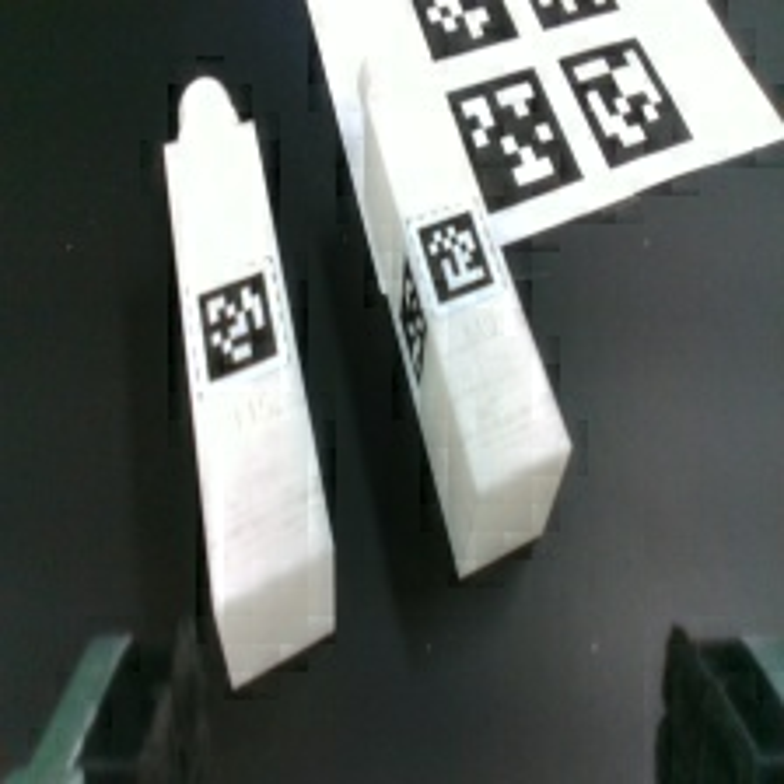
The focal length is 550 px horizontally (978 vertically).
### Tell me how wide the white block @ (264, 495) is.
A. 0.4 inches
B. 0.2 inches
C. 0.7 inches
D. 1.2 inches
D. 1.2 inches

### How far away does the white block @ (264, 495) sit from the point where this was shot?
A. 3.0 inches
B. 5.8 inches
B. 5.8 inches

